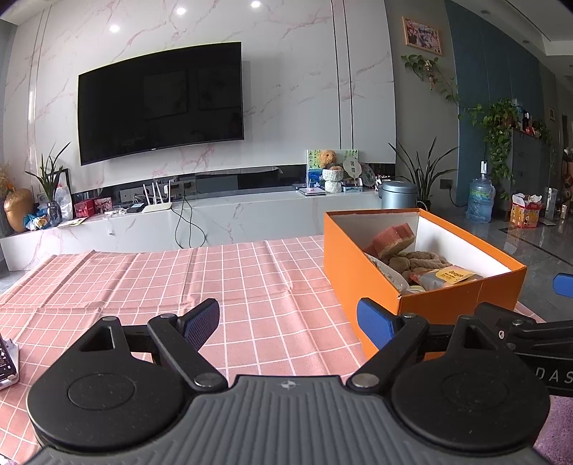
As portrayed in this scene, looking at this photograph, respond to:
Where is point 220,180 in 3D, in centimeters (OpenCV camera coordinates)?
(-44.8, -38.3, 173.8)

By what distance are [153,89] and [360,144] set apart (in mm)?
1483

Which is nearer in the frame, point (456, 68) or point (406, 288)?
point (406, 288)

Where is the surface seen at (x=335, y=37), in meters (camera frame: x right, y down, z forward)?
(0.347, -1.451, 1.508)

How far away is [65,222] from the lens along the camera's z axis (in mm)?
1432

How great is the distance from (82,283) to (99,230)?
1226mm

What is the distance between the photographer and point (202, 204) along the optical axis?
61.72 inches

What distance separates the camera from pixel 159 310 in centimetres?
39.0

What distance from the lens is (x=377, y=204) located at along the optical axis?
5.691 feet

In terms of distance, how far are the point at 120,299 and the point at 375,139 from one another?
1907 millimetres

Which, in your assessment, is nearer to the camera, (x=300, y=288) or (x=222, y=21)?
(x=300, y=288)

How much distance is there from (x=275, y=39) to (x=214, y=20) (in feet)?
1.504

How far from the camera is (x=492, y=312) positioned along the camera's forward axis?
11.7 centimetres

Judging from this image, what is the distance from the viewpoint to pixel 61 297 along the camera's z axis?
1.305 ft

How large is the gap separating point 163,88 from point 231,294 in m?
1.550

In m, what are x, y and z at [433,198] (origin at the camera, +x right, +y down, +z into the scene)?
(1.300, -0.349, 2.104)

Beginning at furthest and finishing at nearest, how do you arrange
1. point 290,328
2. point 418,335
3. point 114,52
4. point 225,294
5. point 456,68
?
1. point 456,68
2. point 114,52
3. point 225,294
4. point 290,328
5. point 418,335

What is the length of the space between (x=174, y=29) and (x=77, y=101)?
87.8 centimetres

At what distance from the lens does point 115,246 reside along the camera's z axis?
1472 millimetres

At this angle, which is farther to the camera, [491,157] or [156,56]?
[491,157]

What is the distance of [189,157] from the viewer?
1644 millimetres

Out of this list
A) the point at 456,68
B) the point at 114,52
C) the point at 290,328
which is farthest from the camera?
the point at 456,68

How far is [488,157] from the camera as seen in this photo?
1997mm
